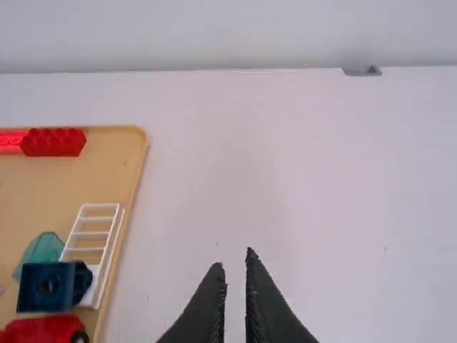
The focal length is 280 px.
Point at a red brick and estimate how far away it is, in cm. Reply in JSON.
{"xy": [53, 143], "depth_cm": 33.3}
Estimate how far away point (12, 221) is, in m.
0.280
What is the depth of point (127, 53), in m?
0.498
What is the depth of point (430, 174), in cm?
32.9
